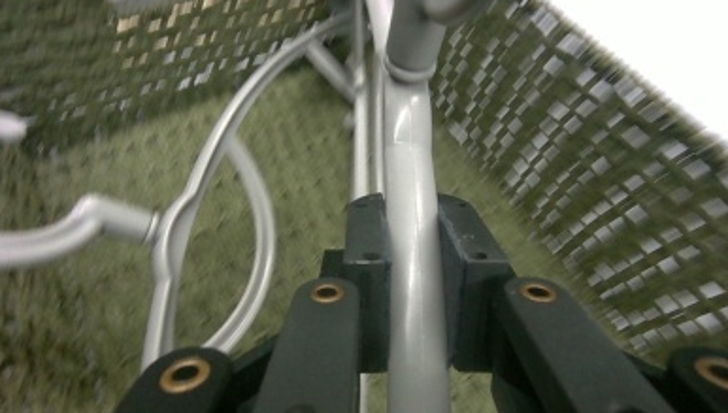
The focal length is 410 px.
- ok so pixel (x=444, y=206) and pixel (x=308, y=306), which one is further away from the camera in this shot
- Pixel (x=444, y=206) lies farther out.
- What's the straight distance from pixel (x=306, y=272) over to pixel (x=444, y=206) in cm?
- Roughly 14.2 cm in a straight line.
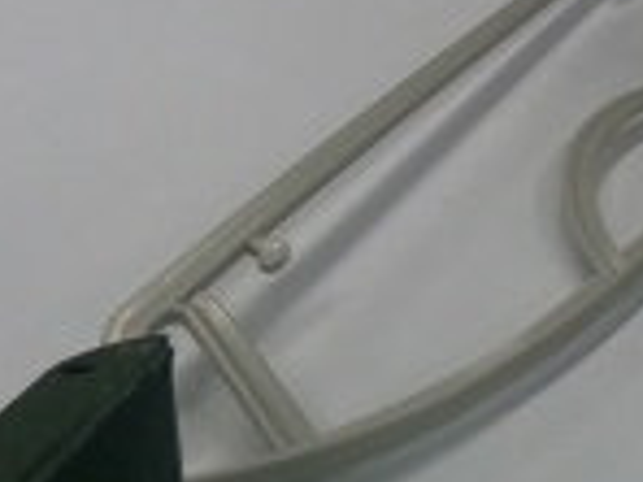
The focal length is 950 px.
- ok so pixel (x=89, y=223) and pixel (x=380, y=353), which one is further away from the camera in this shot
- Pixel (x=89, y=223) lies farther out.
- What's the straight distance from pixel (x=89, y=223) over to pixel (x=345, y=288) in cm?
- Roughly 8.2 cm in a straight line.
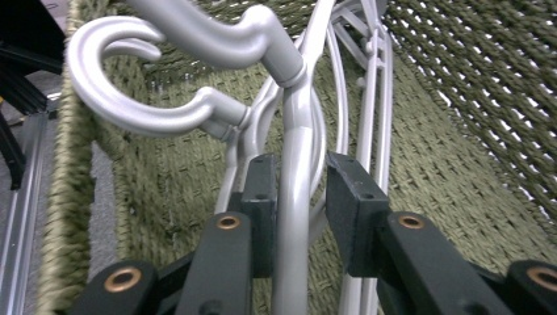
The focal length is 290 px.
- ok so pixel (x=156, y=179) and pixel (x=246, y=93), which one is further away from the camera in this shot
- Pixel (x=246, y=93) lies farther out.
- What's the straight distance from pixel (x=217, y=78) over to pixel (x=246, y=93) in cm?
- Roughly 3.6 cm in a straight line.
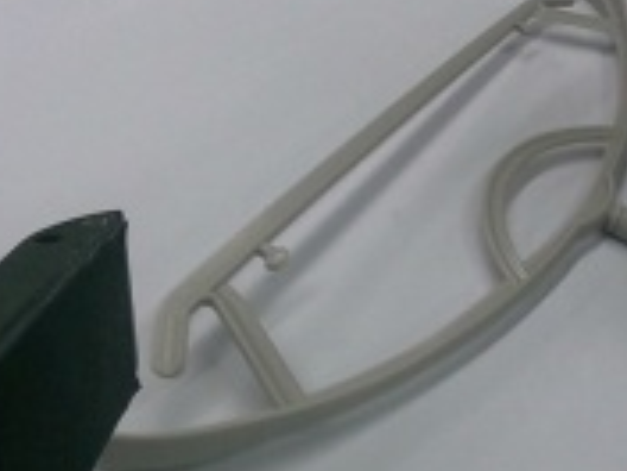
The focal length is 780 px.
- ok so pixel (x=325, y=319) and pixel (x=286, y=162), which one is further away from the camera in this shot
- Pixel (x=286, y=162) lies farther out.
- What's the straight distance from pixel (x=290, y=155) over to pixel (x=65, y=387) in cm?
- Roughly 28.1 cm in a straight line.
